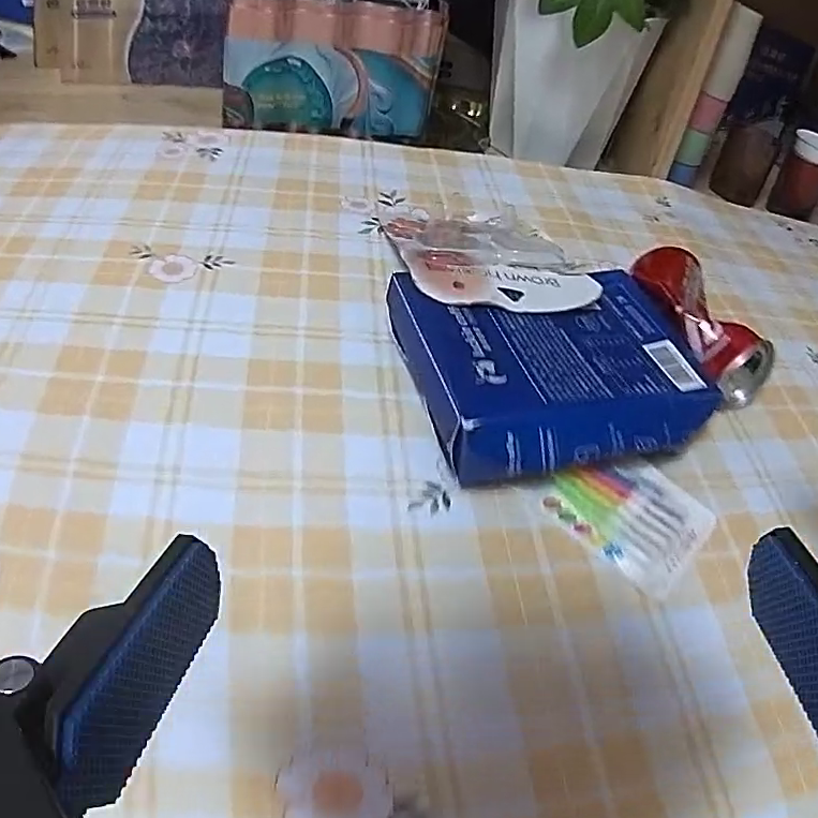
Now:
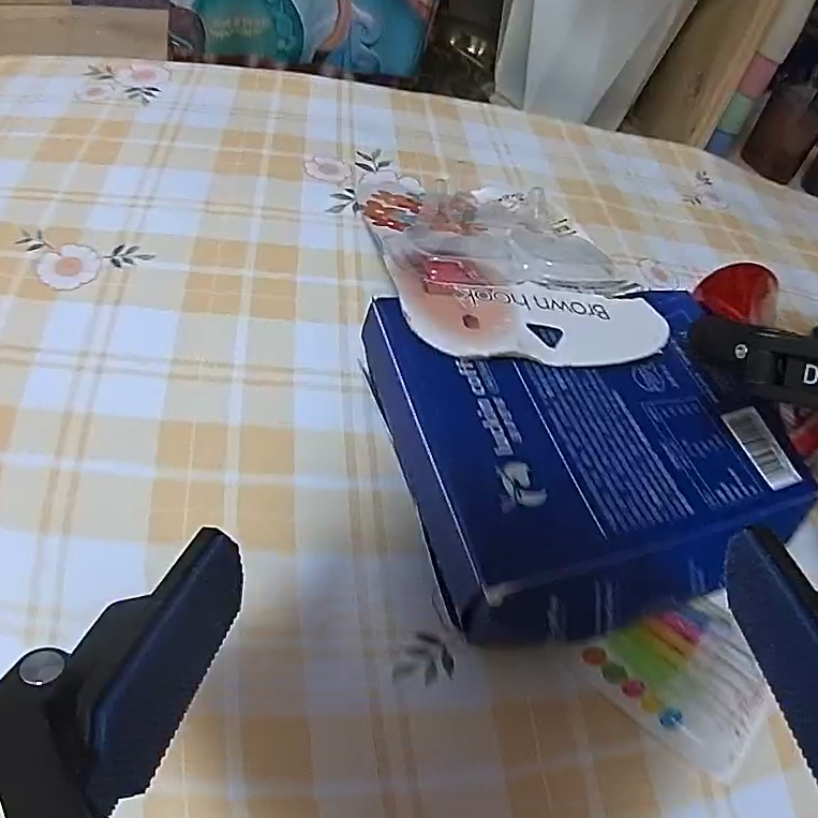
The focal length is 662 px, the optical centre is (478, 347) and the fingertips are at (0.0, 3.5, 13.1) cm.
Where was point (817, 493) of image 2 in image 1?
[719, 396]
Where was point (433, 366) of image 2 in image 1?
[432, 309]
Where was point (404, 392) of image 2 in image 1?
[413, 323]
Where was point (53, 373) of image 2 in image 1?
[170, 332]
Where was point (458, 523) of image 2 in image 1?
[447, 391]
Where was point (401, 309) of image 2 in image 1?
[411, 278]
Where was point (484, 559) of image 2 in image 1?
[462, 407]
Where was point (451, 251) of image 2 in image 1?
[447, 248]
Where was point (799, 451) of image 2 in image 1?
[707, 371]
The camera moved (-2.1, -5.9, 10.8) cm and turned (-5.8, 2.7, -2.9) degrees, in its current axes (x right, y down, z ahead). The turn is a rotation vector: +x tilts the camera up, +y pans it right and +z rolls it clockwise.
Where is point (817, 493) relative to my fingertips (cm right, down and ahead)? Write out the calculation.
Match in image 1: (719, 396)
Lens distortion: too large to triangulate
Depth ≈ 22.7 cm
Right of the camera ≈ 13.1 cm
Down from the camera ≈ 5.7 cm
From the fingertips = (right, down, depth) - fingertips = (13.1, 5.7, 22.7) - (0.0, 3.5, 13.1) = (13.1, 2.2, 9.6) cm
Between the fingers? no
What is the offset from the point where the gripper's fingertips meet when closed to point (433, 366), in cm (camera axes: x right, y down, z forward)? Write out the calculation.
Match in image 1: (432, 309)
Lens distortion: small
With the camera's turn undone = (432, 309) rotated by (5.8, -2.7, 2.9) degrees = (404, 238)
Shift in y = 238 - 366 = -128 px
Pixels from centre = 238 - 347 = -109 px
Depth = (focal length × move down - pixels from centre × move ahead) / shift = (662 × (-5.9) - (-109) × 10.8) / (-128) = (-3905.8 - (-1177.2)) / (-128) = -2728.6 / (-128) = 21.3 cm
Right of the camera = (x - centre x) × depth / focal length = (433 - 478) × 21.3 / 662 = -1.4 cm
Down from the camera = (y - centre y) × depth / focal length = (366 - 347) × 21.3 / 662 = 0.6 cm
From the fingertips = (right, down, depth) - fingertips = (-1.4, 0.6, 21.3) - (0.0, 3.5, 13.1) = (-1.4, -2.9, 8.2) cm
Between the fingers? no
